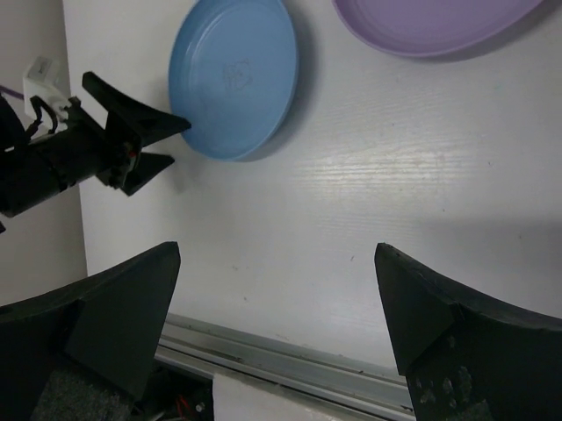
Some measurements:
* **the blue plate at (233, 74) left or right of hand:** left
* **side shift to align with the metal rail at (307, 360):** 2.7 centimetres to the right
* **the metal rail at (307, 360) camera depth:** 39.6 centimetres
* **jaw tips to the blue plate at (233, 74) forward along the approach axis:** 30.9 centimetres
